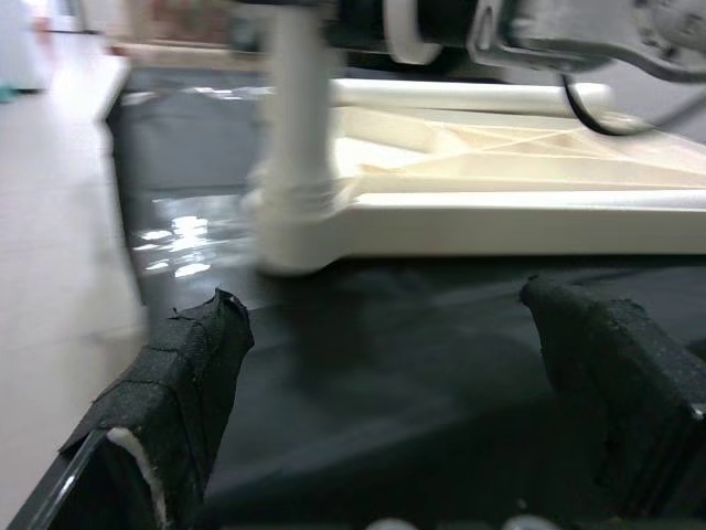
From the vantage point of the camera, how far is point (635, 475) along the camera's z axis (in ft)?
0.219

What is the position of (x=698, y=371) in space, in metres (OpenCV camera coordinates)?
(0.050, 0.016, 0.064)

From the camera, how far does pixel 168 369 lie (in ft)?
0.227

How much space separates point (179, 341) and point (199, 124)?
45.2 centimetres

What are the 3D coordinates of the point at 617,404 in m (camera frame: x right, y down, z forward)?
(0.043, 0.023, 0.071)

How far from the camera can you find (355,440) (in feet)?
0.529

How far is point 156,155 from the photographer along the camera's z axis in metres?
0.390

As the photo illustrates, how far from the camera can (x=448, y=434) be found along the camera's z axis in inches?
6.57

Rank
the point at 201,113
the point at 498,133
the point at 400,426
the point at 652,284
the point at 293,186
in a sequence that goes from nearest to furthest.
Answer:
the point at 400,426
the point at 293,186
the point at 652,284
the point at 498,133
the point at 201,113

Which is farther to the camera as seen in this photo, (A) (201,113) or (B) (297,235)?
(A) (201,113)

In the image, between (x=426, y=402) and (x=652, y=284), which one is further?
(x=652, y=284)

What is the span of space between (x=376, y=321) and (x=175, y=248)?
0.128 metres

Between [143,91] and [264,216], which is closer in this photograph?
[264,216]

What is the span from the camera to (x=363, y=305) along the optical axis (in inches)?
8.99

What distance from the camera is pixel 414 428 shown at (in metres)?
0.167

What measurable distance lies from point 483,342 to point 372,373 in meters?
0.059

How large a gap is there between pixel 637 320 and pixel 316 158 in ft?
0.559

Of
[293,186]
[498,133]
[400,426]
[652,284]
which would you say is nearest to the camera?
[400,426]

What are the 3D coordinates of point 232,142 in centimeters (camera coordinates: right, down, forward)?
(-11.8, -11.4, 43.1)

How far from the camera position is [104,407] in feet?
0.204

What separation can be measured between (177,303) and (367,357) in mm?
98

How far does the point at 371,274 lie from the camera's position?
25.1 centimetres
